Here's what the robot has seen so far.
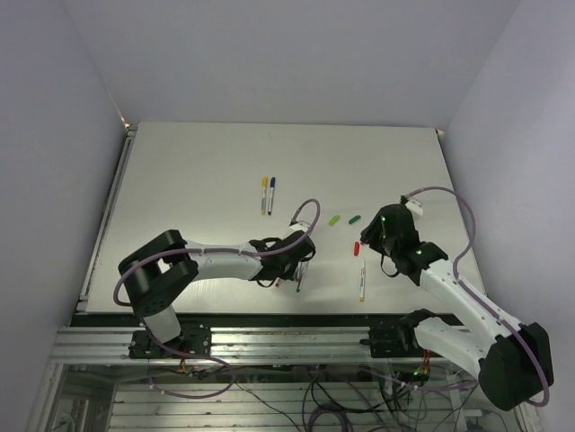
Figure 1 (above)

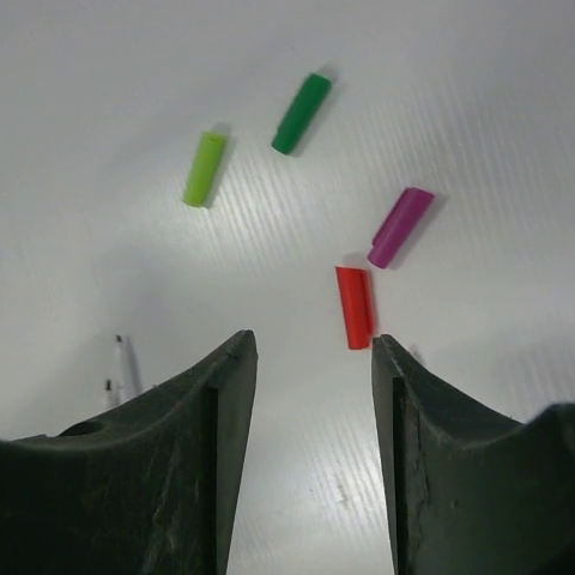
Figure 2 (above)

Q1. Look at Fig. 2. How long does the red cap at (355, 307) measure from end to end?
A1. It comes to about 0.040 m.

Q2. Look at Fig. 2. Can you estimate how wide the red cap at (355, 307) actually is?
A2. Close to 0.015 m.

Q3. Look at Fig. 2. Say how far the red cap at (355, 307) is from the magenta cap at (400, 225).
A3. Just about 0.045 m.

